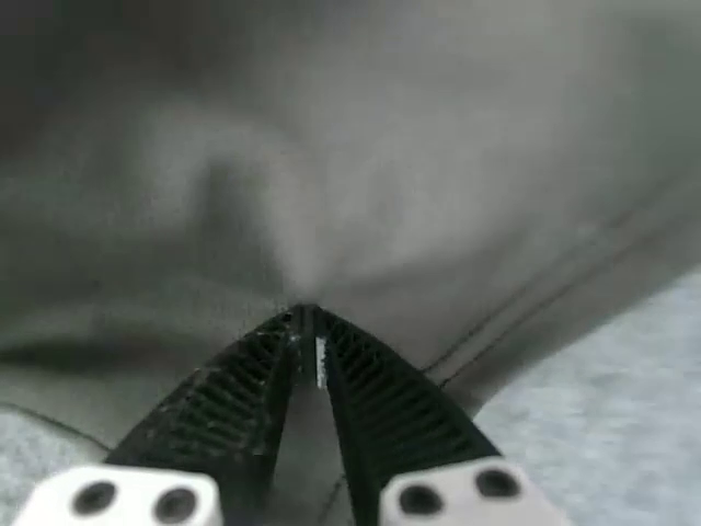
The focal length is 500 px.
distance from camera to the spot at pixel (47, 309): 13.3 cm
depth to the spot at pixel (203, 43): 11.4 cm
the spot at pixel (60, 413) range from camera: 14.0 cm
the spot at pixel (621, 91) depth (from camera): 11.9 cm
